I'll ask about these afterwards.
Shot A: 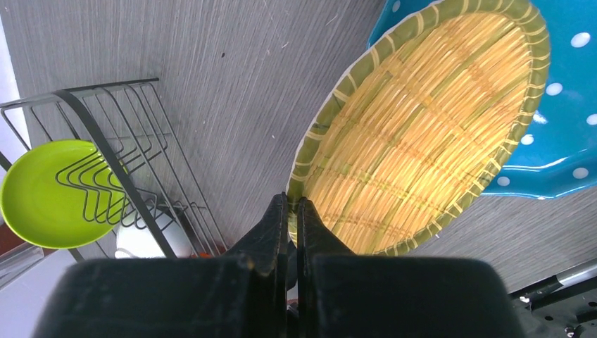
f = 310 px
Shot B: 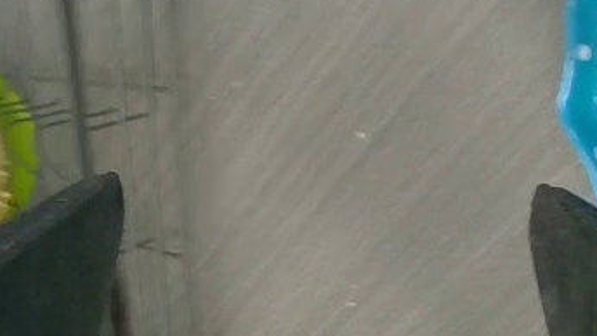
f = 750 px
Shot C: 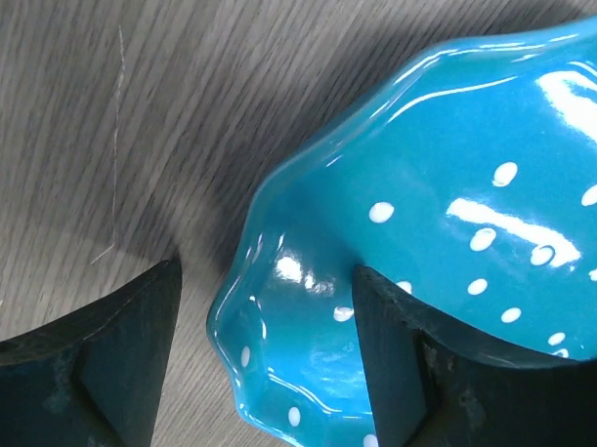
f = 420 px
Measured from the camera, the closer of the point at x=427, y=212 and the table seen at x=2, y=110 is the table seen at x=2, y=110.
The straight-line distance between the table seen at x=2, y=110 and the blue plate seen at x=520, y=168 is 0.157 meters.
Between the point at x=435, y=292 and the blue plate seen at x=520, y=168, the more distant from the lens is the point at x=435, y=292.
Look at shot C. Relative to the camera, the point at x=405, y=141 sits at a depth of 0.128 meters.
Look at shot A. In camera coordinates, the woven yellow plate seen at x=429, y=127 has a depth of 0.181 meters.
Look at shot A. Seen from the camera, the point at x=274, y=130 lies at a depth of 0.320 meters.
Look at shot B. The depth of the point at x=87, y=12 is 0.524 meters.
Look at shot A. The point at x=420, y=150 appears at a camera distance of 0.189 meters.
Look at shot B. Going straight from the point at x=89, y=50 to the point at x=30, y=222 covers 0.434 meters.
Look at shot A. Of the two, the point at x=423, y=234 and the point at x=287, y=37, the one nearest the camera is the point at x=423, y=234.
